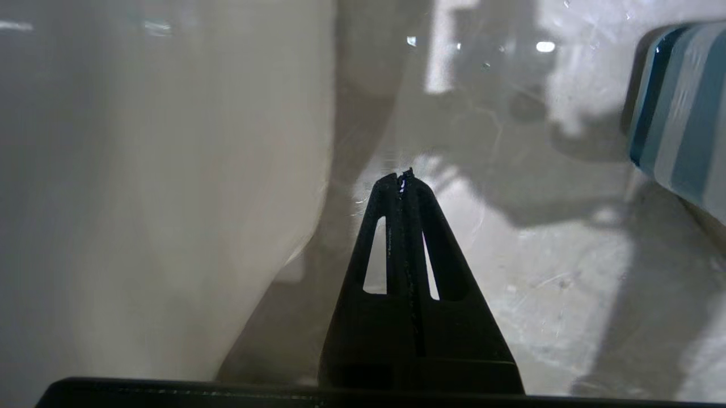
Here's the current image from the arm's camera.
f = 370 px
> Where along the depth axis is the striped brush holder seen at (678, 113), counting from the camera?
Approximately 228 millimetres.
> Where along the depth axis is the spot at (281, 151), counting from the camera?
Approximately 346 millimetres.
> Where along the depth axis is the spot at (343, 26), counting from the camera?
Approximately 284 millimetres.
